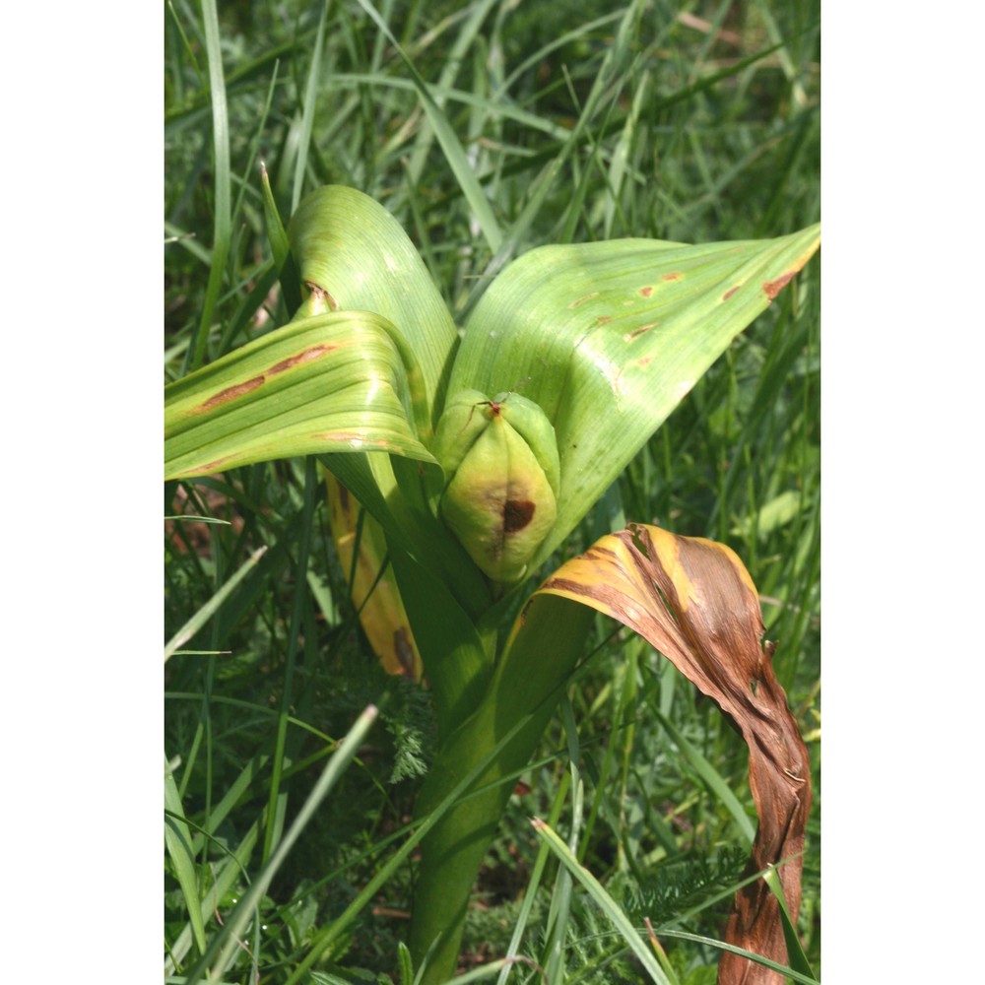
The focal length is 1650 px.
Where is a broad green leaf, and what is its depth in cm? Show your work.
Position in the image: (617, 341)
Endpoints: (451, 394), (815, 226)
Size in pixels = sqrt((815 - 451)^2 + (394 - 226)^2) = 401 px
True size ≈ 9.1 cm
Depth = focal length * true size / size in pixels = 1650 * 9.1 / 401 = 37.4 cm
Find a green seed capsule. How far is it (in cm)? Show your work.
Position in the image: (498, 479)
Endpoints: (477, 390), (508, 581)
Size in pixels = sqrt((508 - 477)^2 + (581 - 390)^2) = 193 px
True size ≈ 4.1 cm
Depth = focal length * true size / size in pixels = 1650 * 4.1 / 193 = 35.1 cm
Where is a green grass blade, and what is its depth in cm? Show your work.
Position in the image: (182, 857)
Endpoints: (166, 770), (202, 952)
Size in pixels = sqrt((202 - 166)^2 + (952 - 770)^2) = 186 px
True size ≈ 3.9 cm
Depth = focal length * true size / size in pixels = 1650 * 3.9 / 186 = 34.6 cm
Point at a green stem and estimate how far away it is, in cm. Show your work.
Position in the image: (492, 788)
Endpoints: (422, 983), (558, 599)
Size in pixels = sqrt((558 - 422)^2 + (983 - 599)^2) = 407 px
True size ≈ 9.2 cm
Depth = focal length * true size / size in pixels = 1650 * 9.2 / 407 = 37.3 cm
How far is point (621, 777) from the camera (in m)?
0.438
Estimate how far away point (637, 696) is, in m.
0.442
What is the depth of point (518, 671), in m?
0.366
